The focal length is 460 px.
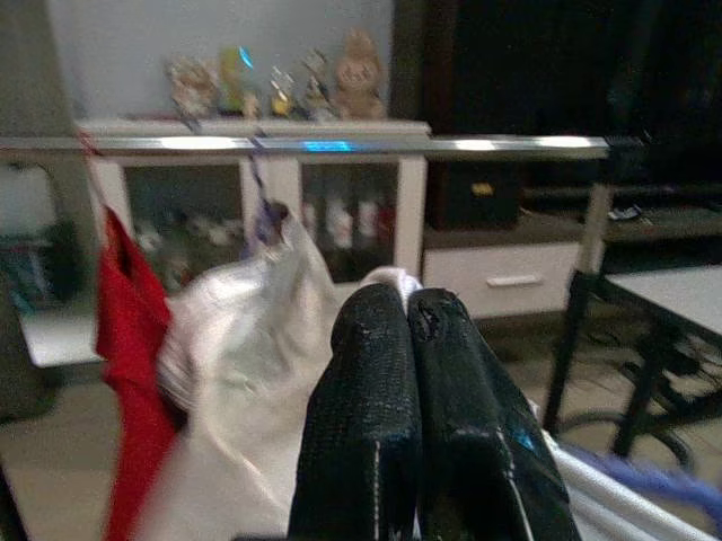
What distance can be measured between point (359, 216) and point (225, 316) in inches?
28.81

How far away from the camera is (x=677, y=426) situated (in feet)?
2.665

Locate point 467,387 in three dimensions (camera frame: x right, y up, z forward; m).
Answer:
(0.015, -0.016, 0.064)

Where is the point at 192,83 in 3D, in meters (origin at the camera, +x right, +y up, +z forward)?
(-0.420, 0.470, 1.128)

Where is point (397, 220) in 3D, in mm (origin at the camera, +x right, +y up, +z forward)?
(81, 120, 1044)

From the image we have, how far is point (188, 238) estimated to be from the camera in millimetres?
1004

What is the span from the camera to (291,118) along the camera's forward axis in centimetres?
103.3

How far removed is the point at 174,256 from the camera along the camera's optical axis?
101.3cm

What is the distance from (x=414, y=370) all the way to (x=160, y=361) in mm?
380

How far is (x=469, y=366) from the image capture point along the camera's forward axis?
0.067m

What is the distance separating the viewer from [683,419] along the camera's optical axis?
808 millimetres

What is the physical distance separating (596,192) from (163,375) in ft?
1.987

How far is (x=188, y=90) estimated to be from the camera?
44.48 inches

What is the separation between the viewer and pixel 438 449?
6.0 centimetres

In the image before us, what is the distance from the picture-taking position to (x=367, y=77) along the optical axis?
1214 millimetres
